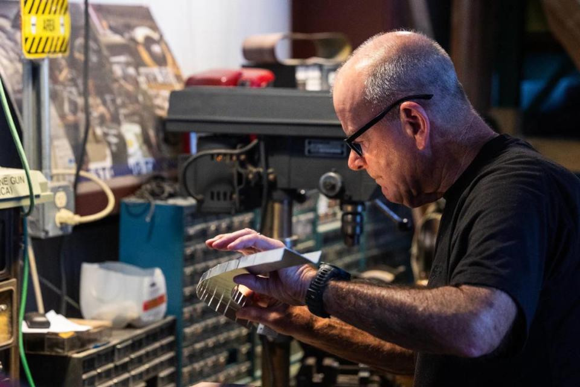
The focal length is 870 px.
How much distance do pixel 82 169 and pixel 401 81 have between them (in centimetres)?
164

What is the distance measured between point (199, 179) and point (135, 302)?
47 cm

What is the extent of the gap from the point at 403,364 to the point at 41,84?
4.51ft

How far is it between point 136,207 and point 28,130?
70cm

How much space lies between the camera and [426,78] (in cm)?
180

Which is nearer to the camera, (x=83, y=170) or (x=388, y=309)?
(x=388, y=309)

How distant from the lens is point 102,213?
2.96 m

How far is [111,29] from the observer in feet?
11.2

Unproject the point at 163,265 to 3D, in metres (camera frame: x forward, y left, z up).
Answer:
(3.23, 0.47, -0.27)

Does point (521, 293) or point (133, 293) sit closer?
point (521, 293)

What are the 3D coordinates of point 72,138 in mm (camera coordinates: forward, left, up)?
(3090, 770, 194)

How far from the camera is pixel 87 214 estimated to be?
124 inches

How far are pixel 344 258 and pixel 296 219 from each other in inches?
22.9

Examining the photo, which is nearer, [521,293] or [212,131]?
[521,293]

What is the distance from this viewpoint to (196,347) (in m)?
3.30

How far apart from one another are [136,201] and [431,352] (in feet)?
6.16

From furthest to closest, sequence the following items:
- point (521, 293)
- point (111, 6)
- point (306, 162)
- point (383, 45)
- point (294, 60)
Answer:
point (294, 60)
point (111, 6)
point (306, 162)
point (383, 45)
point (521, 293)

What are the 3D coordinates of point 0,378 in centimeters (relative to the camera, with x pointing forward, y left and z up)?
(215, 71, -46)

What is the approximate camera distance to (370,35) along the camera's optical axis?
507cm

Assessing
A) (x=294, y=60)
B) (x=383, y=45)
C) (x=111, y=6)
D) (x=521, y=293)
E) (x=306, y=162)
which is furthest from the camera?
(x=294, y=60)

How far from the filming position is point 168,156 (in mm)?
3580

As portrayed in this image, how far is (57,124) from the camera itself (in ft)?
9.88

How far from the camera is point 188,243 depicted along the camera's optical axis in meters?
3.24
